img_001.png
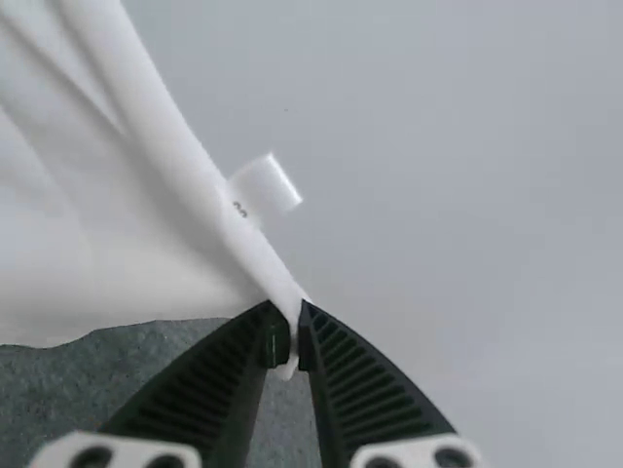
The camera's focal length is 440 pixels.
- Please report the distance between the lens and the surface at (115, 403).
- The camera is 30.9 centimeters from the surface at (115, 403).
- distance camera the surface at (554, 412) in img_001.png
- About 52.0 centimeters.
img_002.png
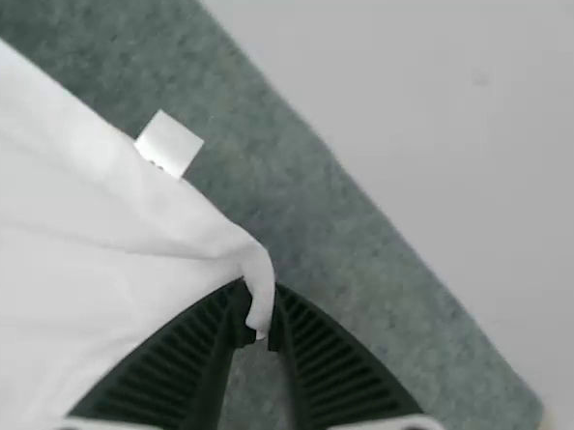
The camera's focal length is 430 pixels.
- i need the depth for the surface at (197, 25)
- Depth: 28.7 centimeters.
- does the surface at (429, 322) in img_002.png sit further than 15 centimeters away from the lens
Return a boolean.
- true
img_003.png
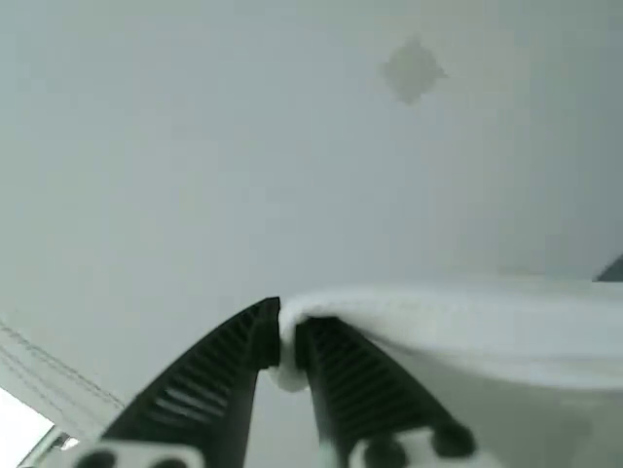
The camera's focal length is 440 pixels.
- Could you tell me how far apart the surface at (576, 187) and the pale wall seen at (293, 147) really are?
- Approximately 34.7 centimeters.
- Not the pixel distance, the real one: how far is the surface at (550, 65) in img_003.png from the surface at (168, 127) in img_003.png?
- Close to 44.9 centimeters.
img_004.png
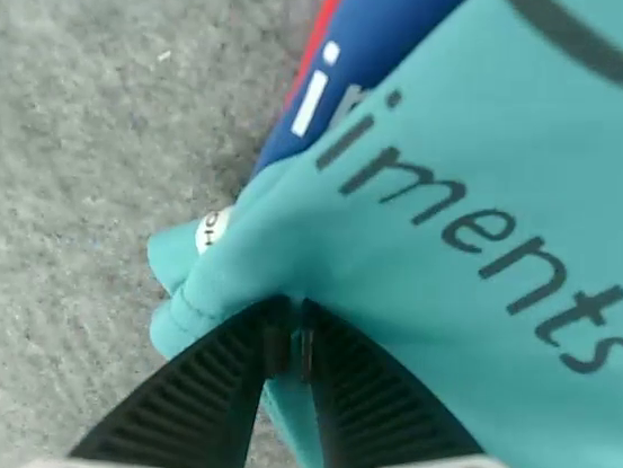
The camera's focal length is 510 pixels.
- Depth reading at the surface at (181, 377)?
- The camera is 9.8 centimeters from the surface at (181, 377).
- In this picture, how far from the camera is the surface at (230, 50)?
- 11.3 centimeters, roughly.
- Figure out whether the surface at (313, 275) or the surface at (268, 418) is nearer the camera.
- The closer one is the surface at (313, 275).
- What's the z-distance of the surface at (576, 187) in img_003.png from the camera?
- Roughly 53.7 centimeters from the viewpoint.
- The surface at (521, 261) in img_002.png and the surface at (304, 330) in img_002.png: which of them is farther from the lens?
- the surface at (521, 261) in img_002.png
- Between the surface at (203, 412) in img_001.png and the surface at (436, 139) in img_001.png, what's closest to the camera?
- the surface at (203, 412) in img_001.png
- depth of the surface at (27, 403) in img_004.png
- Around 19.6 centimeters.
